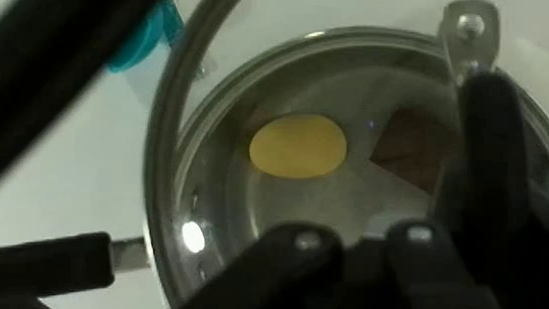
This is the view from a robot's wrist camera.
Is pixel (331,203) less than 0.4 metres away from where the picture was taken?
Yes
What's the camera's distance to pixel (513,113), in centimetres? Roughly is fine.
15 centimetres
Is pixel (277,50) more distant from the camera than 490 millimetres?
No
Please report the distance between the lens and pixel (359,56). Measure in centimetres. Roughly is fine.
21 centimetres
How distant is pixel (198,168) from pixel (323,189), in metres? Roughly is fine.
0.04 metres
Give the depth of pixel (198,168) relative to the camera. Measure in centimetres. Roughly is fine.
21 centimetres
